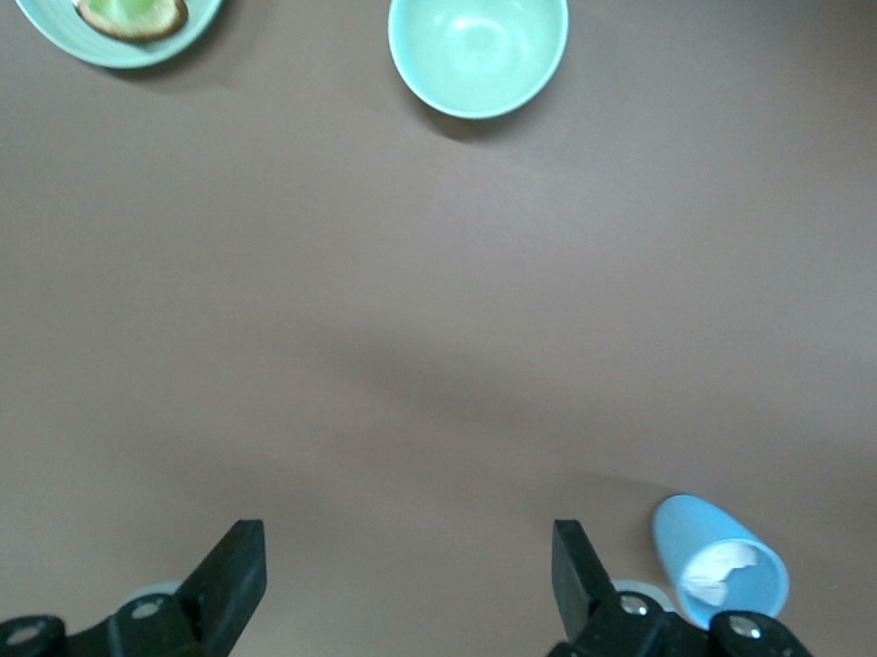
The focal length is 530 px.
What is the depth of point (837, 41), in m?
0.426
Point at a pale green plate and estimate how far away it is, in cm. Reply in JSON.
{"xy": [92, 47], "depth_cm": 45.4}
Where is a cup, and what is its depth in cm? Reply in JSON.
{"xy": [720, 568], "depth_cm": 45.2}
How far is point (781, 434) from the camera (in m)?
0.477
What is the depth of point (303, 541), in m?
0.525
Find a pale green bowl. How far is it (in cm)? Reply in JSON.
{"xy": [473, 58], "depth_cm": 43.7}
